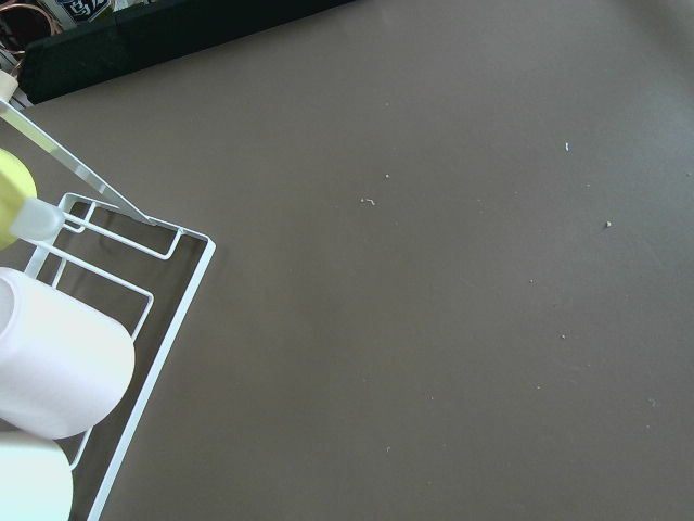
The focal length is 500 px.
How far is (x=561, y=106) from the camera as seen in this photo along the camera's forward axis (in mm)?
417

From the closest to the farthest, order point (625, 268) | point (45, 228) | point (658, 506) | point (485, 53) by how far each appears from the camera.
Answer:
point (45, 228) → point (658, 506) → point (625, 268) → point (485, 53)

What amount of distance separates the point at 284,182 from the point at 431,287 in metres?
0.145

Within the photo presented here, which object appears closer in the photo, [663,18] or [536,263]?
[536,263]

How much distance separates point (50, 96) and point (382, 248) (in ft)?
1.072

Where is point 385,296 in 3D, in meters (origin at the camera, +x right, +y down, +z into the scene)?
(0.029, 0.025, 0.379)

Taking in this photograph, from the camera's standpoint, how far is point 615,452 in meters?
0.339

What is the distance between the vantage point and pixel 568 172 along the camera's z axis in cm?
40.0

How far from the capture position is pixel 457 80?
43.0 centimetres

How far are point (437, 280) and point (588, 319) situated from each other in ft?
0.365

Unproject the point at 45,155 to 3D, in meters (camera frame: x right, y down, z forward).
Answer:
(-0.258, -0.092, 0.429)

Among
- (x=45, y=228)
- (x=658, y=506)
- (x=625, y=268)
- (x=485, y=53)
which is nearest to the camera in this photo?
(x=45, y=228)

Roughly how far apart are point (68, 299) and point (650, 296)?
0.382 metres

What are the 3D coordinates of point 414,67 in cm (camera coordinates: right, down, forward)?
(5.8, -16.9, 43.6)

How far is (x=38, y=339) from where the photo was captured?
230 millimetres

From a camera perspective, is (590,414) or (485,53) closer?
(590,414)

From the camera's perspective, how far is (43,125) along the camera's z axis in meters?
0.441

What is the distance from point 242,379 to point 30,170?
0.259 meters

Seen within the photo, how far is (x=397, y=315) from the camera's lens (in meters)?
0.374

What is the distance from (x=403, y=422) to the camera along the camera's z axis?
1.155 ft

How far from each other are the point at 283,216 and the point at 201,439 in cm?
17.6

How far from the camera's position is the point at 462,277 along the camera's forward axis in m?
0.380

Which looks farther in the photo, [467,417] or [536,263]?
[536,263]
